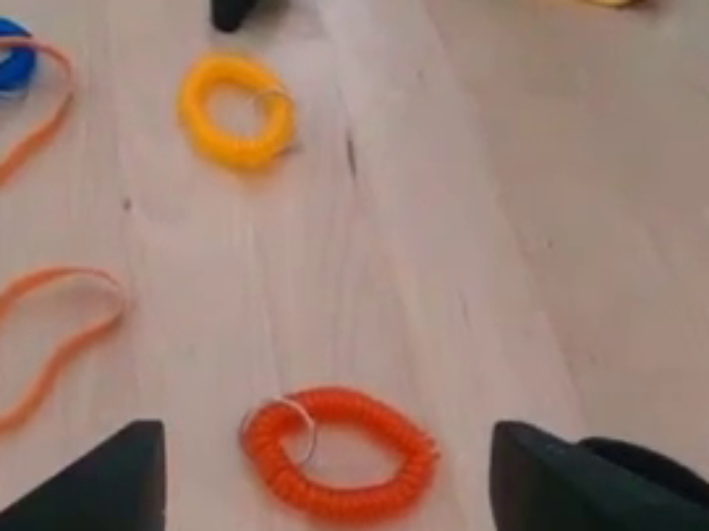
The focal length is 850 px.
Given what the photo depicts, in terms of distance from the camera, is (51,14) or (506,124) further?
(51,14)

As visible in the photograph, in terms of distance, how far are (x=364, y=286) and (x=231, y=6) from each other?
0.474ft

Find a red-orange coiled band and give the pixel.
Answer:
(338, 459)

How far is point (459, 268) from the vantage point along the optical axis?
0.308 metres

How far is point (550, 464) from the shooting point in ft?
0.307

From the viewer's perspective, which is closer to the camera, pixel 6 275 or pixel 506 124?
pixel 6 275

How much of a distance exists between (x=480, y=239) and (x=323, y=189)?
0.200 ft

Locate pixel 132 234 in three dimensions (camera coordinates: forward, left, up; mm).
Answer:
(308, 82, 12)

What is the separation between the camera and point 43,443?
0.260 meters

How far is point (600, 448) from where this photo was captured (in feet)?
0.858

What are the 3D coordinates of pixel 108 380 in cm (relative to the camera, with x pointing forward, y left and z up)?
(27.4, 8.2, -3.8)

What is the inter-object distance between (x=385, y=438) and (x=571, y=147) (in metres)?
0.146

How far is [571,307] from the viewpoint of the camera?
0.989 feet

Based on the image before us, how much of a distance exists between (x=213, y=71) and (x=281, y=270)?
0.329 feet

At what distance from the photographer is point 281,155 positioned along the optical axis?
0.333 metres

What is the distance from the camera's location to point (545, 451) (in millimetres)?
98

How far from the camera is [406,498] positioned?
0.833ft

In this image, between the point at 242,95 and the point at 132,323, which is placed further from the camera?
the point at 242,95
